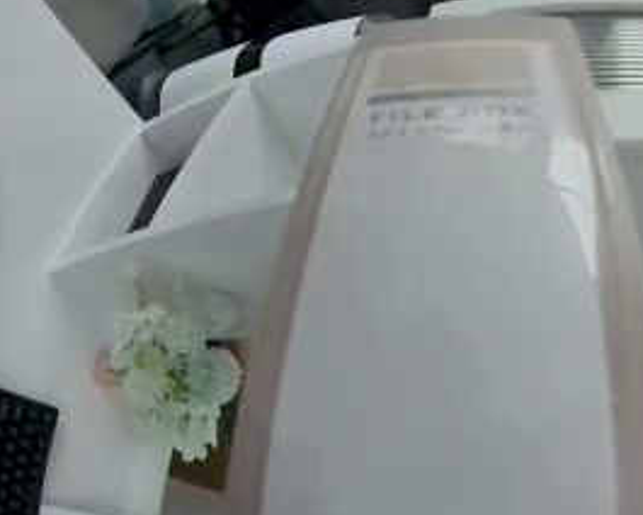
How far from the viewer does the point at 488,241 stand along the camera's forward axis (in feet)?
0.242

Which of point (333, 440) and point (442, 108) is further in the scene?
point (442, 108)

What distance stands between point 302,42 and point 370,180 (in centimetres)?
111.9

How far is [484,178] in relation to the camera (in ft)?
0.272

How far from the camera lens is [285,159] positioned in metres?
0.577

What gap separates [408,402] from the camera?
0.063 metres

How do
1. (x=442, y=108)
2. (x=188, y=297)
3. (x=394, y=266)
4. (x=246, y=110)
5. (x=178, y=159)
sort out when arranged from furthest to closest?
(x=178, y=159) > (x=246, y=110) > (x=188, y=297) > (x=442, y=108) > (x=394, y=266)

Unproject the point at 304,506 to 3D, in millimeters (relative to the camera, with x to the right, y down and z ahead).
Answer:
(-6, 45, 60)

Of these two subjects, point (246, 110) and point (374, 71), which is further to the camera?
point (246, 110)

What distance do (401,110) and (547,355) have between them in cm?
8.0

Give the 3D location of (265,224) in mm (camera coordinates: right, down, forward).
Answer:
(-45, -26, 309)

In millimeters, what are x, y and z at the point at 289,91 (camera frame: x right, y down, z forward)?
(-50, -228, 518)

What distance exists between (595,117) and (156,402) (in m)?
0.385

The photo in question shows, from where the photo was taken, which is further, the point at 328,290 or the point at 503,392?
the point at 328,290

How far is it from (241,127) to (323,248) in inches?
17.88

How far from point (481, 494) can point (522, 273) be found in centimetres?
4.5

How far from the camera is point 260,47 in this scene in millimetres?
1124

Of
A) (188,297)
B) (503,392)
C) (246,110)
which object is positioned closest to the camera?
(503,392)

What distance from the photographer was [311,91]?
511 millimetres

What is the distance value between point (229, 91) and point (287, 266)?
1.713 ft

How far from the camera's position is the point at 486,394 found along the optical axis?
5.8 centimetres

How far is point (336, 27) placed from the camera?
1.015 m

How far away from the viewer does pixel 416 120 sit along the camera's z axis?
0.102 metres
